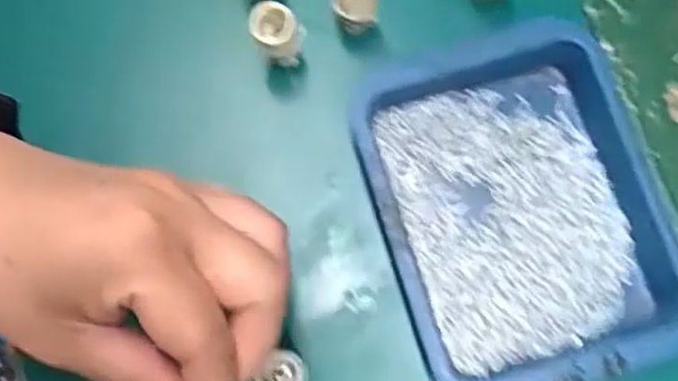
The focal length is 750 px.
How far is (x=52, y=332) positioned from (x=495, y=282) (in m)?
0.191

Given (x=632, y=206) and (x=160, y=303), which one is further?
(x=632, y=206)

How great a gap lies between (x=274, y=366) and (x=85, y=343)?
9.2 cm

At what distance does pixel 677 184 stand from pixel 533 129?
72mm

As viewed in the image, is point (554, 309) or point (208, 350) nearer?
point (208, 350)

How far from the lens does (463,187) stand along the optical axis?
0.353m

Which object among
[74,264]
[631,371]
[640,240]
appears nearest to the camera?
[74,264]

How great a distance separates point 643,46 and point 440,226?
0.137 meters

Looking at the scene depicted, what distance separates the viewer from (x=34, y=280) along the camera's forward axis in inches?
8.91

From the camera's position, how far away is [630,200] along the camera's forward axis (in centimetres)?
35.0

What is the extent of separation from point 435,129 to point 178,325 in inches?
6.82

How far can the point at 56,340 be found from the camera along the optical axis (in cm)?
23.9

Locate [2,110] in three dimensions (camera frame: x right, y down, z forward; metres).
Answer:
(-0.130, -0.031, 0.285)

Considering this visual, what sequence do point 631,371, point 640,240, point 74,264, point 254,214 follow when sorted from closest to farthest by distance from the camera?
1. point 74,264
2. point 254,214
3. point 631,371
4. point 640,240

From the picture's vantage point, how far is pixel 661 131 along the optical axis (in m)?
0.363

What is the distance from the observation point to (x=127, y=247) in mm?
222

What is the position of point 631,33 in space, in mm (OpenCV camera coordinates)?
(143, -77, 373)

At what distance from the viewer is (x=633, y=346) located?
1.040 ft

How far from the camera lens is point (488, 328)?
0.332 m

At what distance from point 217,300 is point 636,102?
0.761 ft

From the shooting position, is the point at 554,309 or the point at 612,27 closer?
the point at 554,309

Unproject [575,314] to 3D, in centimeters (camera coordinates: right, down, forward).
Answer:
(10.5, 5.5, 33.9)

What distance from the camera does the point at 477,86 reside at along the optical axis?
1.186ft
